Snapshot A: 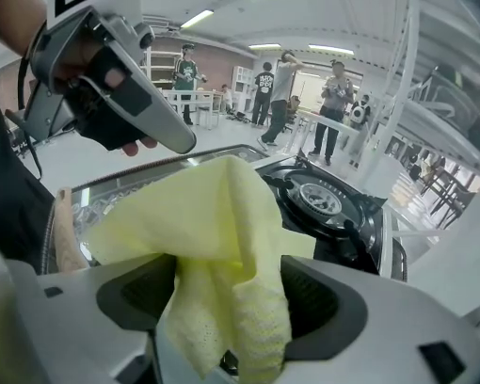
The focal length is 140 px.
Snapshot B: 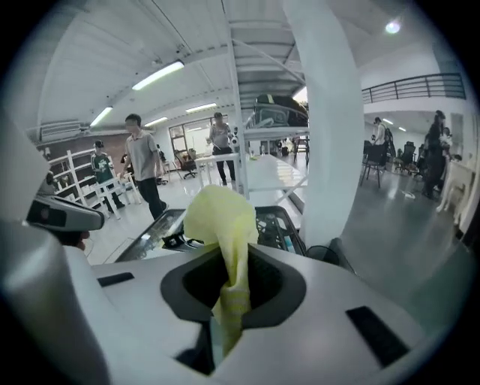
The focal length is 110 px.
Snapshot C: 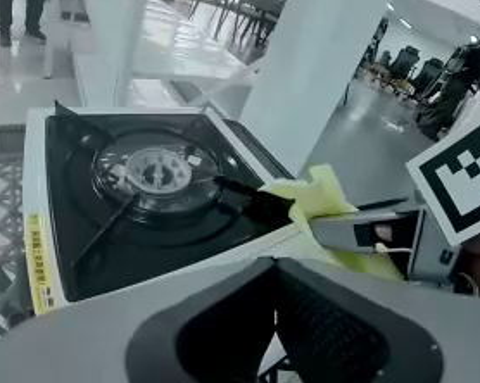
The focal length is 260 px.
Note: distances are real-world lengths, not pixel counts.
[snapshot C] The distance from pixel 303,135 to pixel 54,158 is 0.82 metres.
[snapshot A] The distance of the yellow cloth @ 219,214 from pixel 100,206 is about 0.30 metres.
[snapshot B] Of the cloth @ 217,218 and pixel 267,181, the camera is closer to the cloth @ 217,218.
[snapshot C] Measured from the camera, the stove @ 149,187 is 0.25 metres away.
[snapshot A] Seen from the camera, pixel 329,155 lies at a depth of 2.39 metres.
